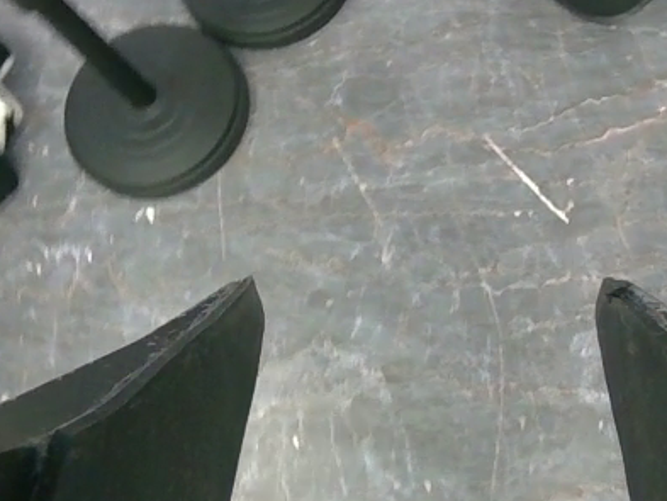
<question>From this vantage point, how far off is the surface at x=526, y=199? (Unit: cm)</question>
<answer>Roughly 39.8 cm.</answer>
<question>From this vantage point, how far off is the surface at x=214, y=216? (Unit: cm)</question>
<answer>Roughly 43.8 cm.</answer>
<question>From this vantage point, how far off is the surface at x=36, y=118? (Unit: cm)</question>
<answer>Roughly 48.3 cm.</answer>
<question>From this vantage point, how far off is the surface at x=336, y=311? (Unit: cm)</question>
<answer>Roughly 40.8 cm.</answer>
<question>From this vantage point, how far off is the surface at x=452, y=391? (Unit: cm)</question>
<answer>Roughly 38.2 cm.</answer>
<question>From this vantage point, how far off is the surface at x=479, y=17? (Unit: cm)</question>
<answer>Roughly 43.2 cm.</answer>
